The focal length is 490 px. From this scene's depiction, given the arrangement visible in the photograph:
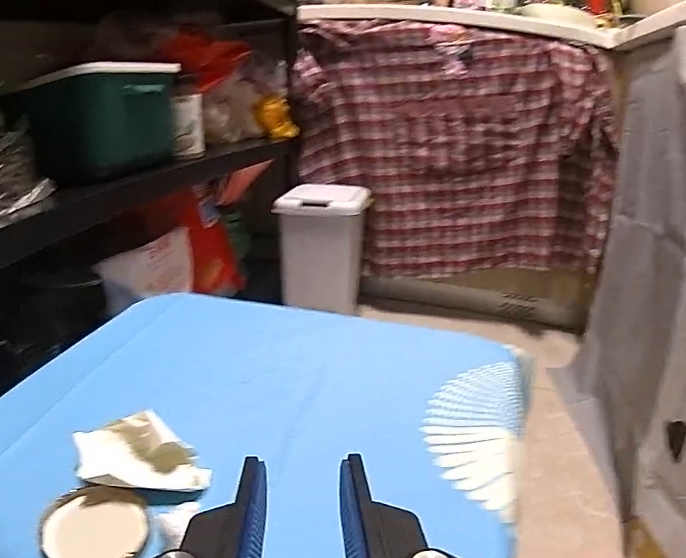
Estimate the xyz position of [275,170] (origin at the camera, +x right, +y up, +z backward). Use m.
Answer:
(-0.174, 0.291, -1.259)

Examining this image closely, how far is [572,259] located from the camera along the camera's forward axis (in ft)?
3.865

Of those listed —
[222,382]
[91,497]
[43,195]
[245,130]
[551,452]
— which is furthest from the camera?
[245,130]

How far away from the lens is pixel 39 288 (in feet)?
1.995

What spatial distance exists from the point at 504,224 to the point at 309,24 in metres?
0.706

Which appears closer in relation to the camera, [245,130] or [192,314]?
[192,314]

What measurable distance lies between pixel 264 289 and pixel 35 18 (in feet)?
2.792

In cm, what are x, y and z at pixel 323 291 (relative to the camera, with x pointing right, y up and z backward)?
(-4.6, -2.9, -116.0)

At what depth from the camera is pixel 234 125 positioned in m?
1.089

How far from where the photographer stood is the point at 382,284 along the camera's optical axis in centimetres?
137.2

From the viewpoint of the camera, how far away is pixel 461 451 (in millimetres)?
357

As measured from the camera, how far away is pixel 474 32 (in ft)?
3.481

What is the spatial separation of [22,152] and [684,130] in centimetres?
87.9

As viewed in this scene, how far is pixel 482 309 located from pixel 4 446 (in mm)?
1236

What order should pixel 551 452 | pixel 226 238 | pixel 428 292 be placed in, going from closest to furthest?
pixel 551 452, pixel 226 238, pixel 428 292

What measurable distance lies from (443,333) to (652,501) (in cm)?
39.6

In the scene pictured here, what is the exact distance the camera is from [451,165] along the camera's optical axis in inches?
46.44

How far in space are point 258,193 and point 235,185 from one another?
0.257 meters

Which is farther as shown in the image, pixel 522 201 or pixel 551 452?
pixel 522 201

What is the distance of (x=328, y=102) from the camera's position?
119.6 centimetres

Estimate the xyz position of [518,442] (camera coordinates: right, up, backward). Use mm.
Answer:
(150, -132, -375)

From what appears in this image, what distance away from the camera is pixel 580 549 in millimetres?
592

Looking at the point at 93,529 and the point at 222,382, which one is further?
the point at 222,382
